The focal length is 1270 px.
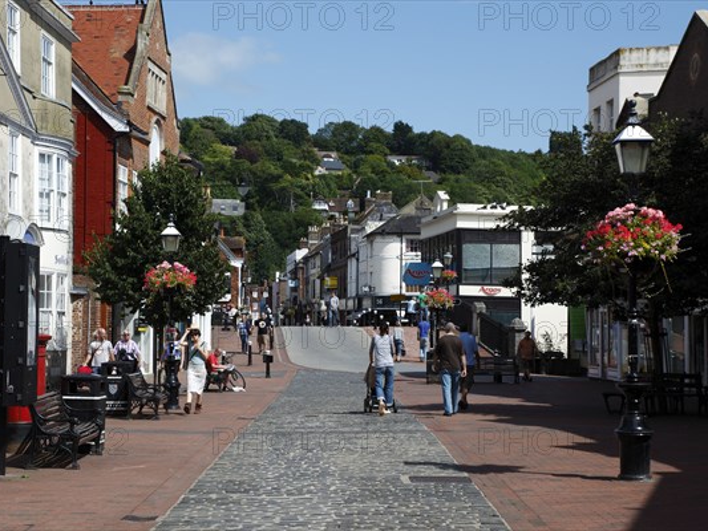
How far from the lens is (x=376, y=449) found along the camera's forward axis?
17.9 metres

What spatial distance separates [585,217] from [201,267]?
12305 mm

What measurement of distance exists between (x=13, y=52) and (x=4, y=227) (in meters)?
4.28

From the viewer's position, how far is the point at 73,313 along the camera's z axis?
3718 cm

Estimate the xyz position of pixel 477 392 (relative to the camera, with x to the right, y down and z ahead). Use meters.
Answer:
(3.33, 3.42, 34.22)

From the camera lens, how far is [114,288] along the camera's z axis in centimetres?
3525

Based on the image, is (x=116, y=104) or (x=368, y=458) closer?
(x=368, y=458)

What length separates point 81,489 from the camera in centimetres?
1323

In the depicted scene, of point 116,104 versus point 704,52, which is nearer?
point 704,52

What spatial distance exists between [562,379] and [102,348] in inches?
882

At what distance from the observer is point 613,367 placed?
42141 mm

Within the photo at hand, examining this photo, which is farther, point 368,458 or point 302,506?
point 368,458

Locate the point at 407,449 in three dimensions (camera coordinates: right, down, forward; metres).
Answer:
(0.76, 2.62, 18.07)

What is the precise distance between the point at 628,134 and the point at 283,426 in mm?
9377

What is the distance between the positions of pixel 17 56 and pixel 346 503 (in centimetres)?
2103

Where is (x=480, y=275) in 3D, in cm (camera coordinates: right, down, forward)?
(766, 60, 7695)

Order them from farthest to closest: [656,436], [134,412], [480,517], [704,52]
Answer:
[704,52]
[134,412]
[656,436]
[480,517]

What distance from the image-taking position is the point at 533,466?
51.7ft

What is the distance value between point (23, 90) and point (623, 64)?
25659 millimetres

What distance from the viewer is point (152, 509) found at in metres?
11.9

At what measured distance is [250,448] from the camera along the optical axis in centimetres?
1816

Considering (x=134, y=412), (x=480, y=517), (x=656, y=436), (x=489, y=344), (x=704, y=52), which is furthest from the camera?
(x=489, y=344)

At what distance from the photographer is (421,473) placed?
1502cm
